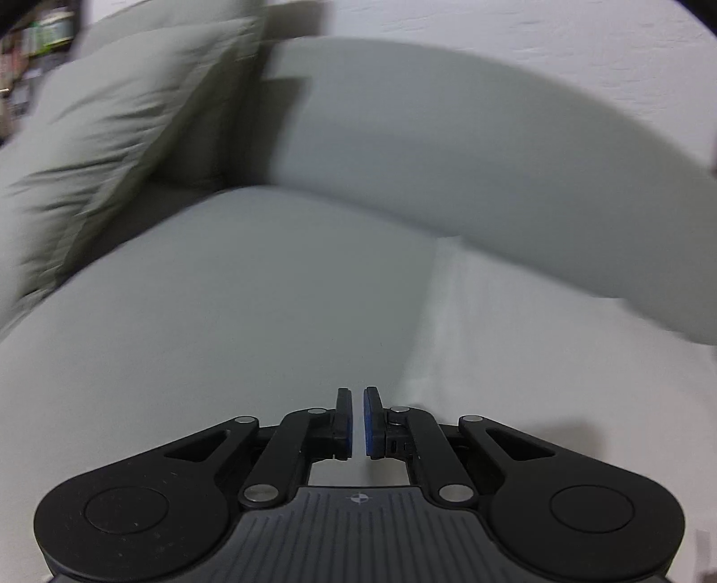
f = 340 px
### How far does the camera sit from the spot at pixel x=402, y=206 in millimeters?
430

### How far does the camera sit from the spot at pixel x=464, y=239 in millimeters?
387

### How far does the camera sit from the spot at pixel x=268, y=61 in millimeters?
445

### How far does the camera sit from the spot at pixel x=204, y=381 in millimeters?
203

